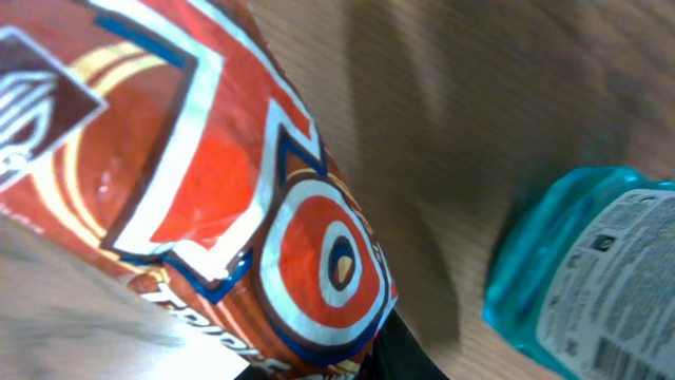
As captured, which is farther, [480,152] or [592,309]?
[480,152]

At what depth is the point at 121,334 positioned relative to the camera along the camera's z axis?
152 mm

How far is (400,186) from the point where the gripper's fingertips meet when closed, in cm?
6.9

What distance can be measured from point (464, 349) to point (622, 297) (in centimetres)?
8.5

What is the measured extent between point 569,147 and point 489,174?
3.6cm

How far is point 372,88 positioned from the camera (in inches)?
5.68

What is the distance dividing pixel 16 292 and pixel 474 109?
21.5 cm

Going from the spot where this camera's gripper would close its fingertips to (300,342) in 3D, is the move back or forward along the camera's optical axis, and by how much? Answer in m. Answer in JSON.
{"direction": "back", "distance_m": 0.034}

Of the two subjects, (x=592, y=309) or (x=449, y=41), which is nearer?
(x=592, y=309)

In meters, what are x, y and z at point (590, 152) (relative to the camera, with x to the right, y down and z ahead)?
(0.108, -0.016, 0.146)

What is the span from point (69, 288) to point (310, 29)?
155 millimetres

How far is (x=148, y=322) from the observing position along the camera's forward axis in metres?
0.15

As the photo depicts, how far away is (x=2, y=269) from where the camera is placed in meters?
0.15

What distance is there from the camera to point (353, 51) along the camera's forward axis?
0.14 metres

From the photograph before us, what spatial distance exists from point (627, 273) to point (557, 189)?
0.206 ft

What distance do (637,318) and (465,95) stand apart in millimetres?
98

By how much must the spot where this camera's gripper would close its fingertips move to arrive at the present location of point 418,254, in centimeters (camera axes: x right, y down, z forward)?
(3.5, -0.6, 5.4)

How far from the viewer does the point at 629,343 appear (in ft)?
0.25

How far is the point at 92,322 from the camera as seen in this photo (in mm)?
151

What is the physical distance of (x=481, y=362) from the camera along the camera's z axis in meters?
0.15

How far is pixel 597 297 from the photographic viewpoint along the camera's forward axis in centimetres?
9.0

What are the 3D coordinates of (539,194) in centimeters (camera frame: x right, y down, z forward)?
(8.7, 0.2, 14.8)

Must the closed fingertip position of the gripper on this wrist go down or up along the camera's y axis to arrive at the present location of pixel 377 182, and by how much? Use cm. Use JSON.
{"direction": "up", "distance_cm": 3.7}

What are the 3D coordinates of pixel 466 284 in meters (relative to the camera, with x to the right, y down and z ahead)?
(0.056, 0.041, 0.151)
